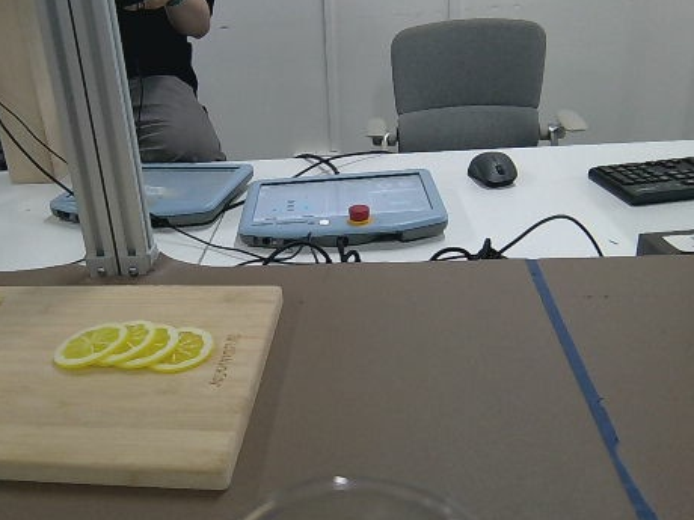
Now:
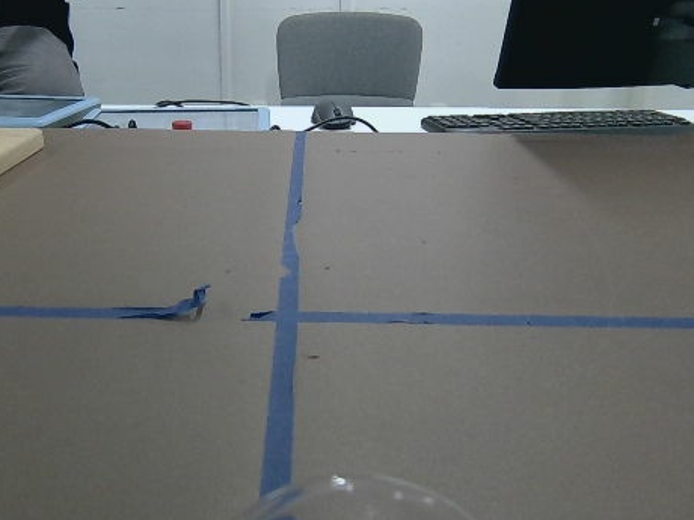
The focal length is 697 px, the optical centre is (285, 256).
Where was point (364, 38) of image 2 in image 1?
[484, 48]
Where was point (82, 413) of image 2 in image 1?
out of view
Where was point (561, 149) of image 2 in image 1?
out of view
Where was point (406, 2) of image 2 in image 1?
out of view
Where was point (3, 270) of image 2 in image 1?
out of view
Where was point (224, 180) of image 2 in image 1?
[496, 359]
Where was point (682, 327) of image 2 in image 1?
out of view
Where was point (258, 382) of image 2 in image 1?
out of view
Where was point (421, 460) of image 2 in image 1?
out of view
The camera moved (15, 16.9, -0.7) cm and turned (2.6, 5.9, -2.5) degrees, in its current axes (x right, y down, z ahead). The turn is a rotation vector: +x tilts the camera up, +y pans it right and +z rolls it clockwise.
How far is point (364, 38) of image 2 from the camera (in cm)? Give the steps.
Same point in image 1: (484, 48)
Lens distortion: small
Corrected for the turn = (484, 48) rotated by (-2.6, -5.9, 2.5) degrees = (414, 94)
Parallax in y = 94 - 38 = 56 px
Pixels from centre = 94 - 256 = -162 px
Depth = (focal length · move down - pixels from centre · move ahead) / parallax = (697 · 16.9 - (-162) · (-0.7)) / 56 = (11779.3 - 113.4) / 56 = 11665.9 / 56 = 208.3 cm
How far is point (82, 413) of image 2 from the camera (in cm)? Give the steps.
Same point in image 1: out of view, so can't triangulate
Depth ≈ 26.3 cm
